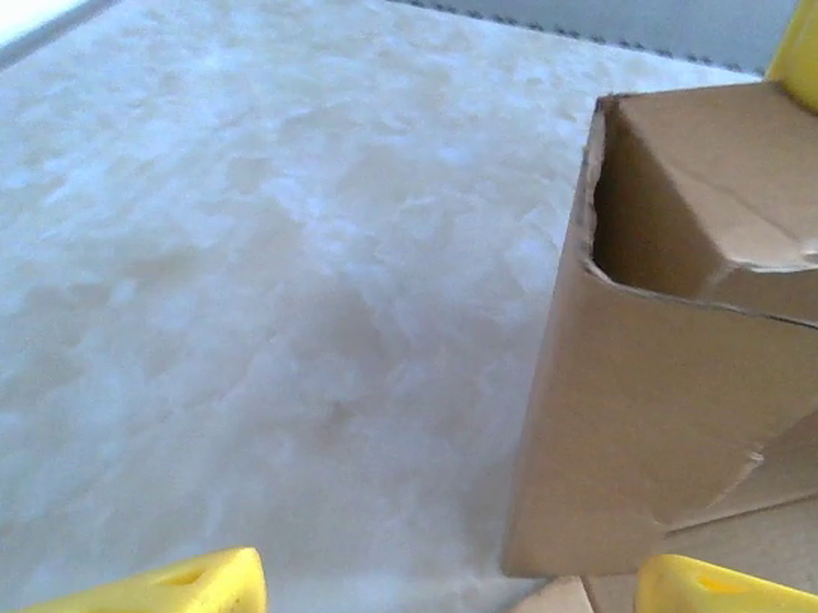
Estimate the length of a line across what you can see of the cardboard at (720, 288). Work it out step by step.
Physical size: about 9.9 cm
Endpoints: (720, 88), (720, 499)
Size in pixels = 499 - 88 = 411 px
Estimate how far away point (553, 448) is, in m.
0.14
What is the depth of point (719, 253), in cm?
10.3
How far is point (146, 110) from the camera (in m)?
0.38
